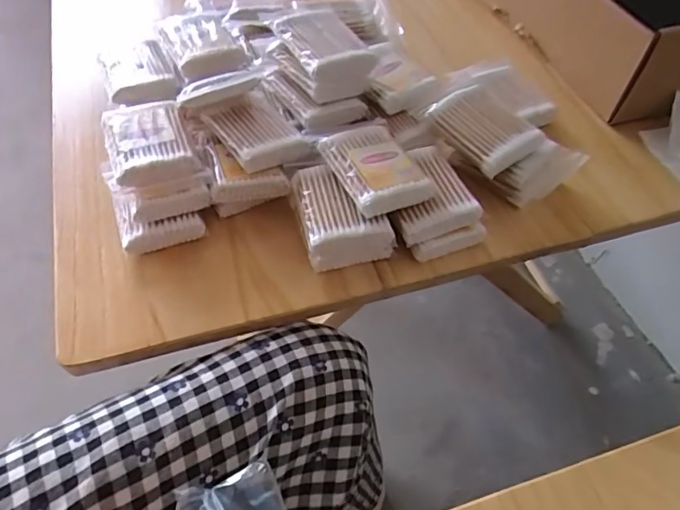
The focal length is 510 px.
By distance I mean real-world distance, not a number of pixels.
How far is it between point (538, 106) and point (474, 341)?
0.554m

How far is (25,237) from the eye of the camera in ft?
3.628

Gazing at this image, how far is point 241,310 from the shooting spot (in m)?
0.334

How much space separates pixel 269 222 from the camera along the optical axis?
0.387m

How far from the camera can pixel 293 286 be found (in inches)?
13.56

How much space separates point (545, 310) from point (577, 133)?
0.491 metres

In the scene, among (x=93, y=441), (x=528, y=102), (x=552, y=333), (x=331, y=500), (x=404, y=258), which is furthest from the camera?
(x=552, y=333)

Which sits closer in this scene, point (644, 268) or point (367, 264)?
point (367, 264)

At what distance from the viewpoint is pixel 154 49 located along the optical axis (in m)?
0.466

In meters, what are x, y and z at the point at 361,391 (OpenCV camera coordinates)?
(0.014, 0.089, 0.330)

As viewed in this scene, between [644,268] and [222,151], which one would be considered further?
[644,268]

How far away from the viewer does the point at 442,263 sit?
1.181 feet

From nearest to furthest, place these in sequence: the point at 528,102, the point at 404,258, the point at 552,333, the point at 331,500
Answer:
the point at 331,500 < the point at 404,258 < the point at 528,102 < the point at 552,333

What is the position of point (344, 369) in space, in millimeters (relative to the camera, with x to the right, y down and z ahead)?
(3, 74, 327)

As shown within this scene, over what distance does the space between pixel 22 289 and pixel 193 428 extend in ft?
3.115

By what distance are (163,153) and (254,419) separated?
19.1 centimetres

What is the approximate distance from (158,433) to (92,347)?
3.01 inches

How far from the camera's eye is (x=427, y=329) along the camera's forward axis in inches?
36.45

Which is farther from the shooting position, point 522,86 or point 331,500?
point 522,86

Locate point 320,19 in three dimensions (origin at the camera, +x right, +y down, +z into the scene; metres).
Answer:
(-0.015, -0.177, 0.390)

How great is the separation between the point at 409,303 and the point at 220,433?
67.9 cm

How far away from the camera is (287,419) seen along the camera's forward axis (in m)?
0.296

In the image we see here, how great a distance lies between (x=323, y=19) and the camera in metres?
0.392
